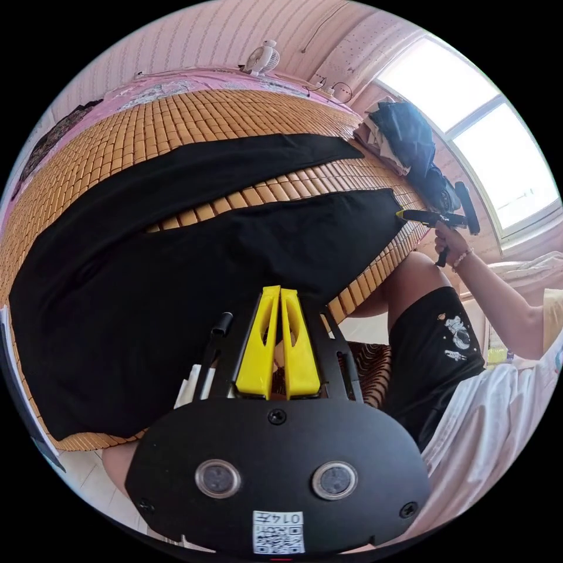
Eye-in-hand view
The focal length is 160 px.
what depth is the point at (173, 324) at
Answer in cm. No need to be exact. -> 14 centimeters.
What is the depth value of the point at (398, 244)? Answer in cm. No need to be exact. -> 32 centimeters, roughly.
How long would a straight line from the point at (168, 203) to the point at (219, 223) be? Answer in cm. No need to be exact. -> They're about 8 centimeters apart.
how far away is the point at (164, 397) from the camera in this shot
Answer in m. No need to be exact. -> The point at (164, 397) sits about 0.12 meters away.
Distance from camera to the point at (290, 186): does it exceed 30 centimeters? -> nope
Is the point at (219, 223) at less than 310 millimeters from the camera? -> yep
